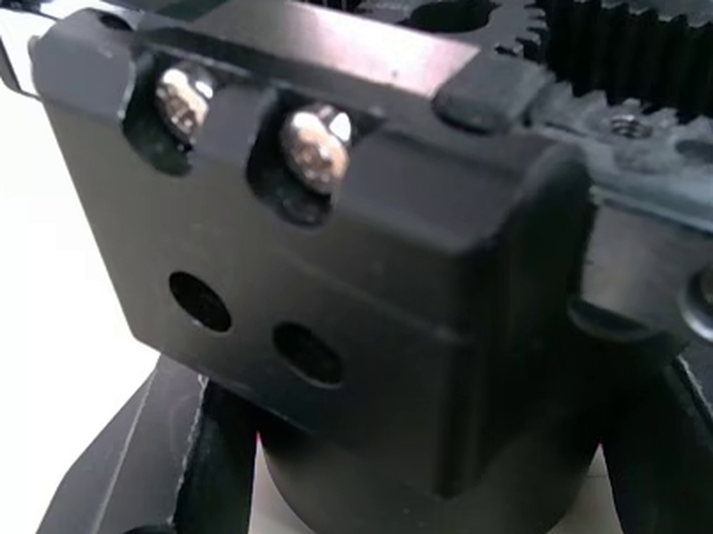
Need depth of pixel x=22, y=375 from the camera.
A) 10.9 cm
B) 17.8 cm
A) 10.9 cm

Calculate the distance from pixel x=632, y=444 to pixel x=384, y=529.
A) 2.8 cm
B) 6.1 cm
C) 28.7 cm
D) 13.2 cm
A) 2.8 cm

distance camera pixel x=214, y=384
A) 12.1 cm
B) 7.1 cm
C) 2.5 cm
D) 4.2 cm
B) 7.1 cm

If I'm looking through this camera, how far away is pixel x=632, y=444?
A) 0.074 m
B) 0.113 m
A) 0.074 m

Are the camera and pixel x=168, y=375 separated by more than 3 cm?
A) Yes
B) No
A) Yes

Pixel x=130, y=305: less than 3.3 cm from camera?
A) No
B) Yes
A) No

